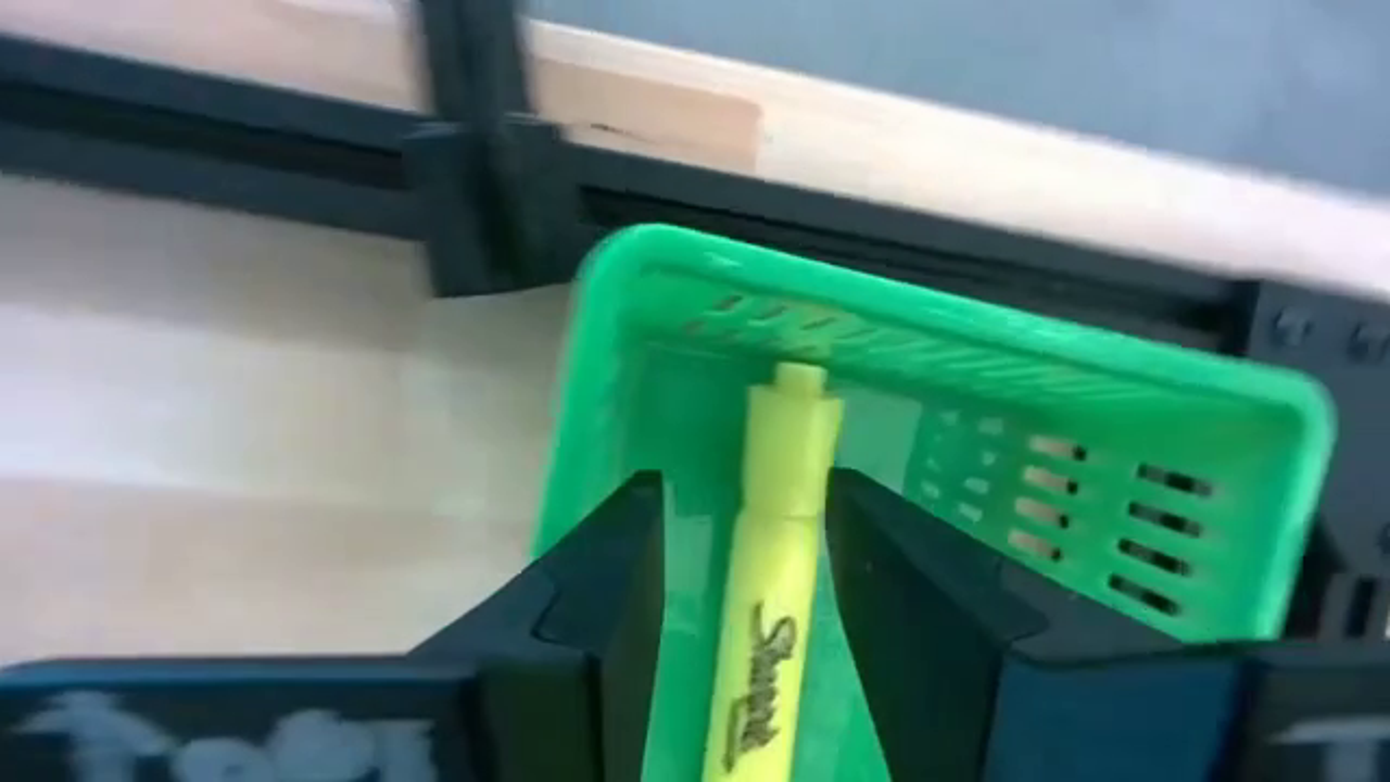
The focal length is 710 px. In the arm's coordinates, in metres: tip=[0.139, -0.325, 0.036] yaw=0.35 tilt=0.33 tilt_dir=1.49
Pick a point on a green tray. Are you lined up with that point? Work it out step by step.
Green tray: pixel (650, 372)
Going straight down, the gripper lands at: (741, 489)
Error right in the image ~ -0.014 m
Error up in the image ~ 0.019 m
Image right, in the arm's axes = (cos(yaw), sin(yaw)) = (cos(0.35), sin(0.35)) = (0.939, 0.343)
Image up, in the arm's axes = (-sin(yaw), cos(yaw)) = (-0.343, 0.939)
Move = error right * image right + error up * image up = -0.014 * (0.939, 0.343) + 0.019 * (-0.343, 0.939) = (-0.020, 0.013) m
New position = tip + move = (0.139, -0.325) + (-0.020, 0.013) = (0.119, -0.312) m
Length of the move = sqrt((-0.020)**2 + 0.013**2) = 0.024 m
Lined up (within 0.02 m)? 0.024 >= 0.02, so no
